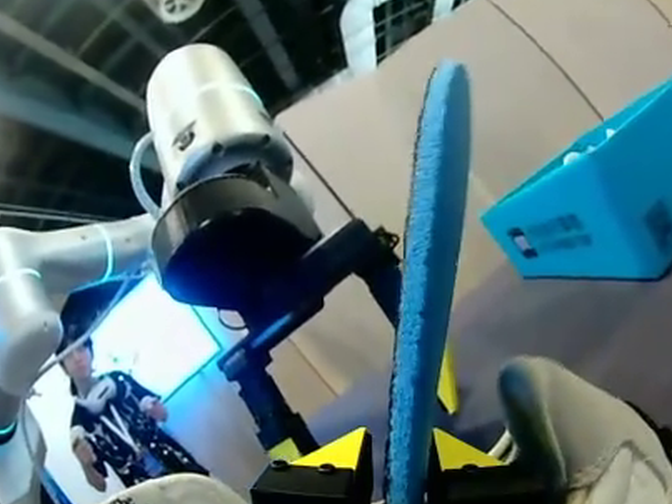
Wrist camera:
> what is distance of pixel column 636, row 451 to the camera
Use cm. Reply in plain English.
The camera is separated from pixel column 636, row 451 by 6cm.
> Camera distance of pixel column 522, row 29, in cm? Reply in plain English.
Pixel column 522, row 29 sits 147cm from the camera.
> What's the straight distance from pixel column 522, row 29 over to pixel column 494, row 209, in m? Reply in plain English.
Pixel column 494, row 209 lies at a distance from pixel column 522, row 29 of about 1.70m.
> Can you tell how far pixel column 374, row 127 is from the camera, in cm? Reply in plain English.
Along the camera's viewing axis, pixel column 374, row 127 is 172cm out.
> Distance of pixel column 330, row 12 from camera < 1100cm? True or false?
true
